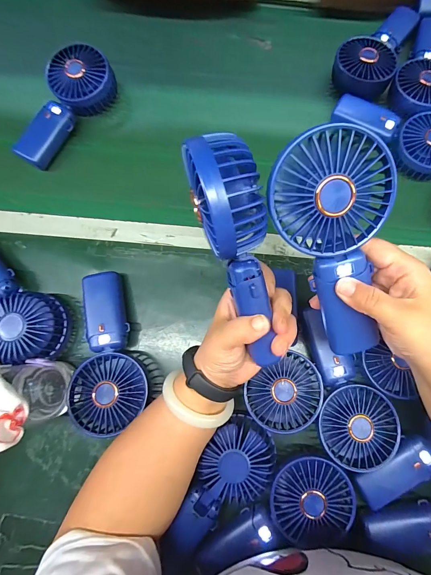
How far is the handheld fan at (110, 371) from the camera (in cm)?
35.2
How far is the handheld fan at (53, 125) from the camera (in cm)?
43.2
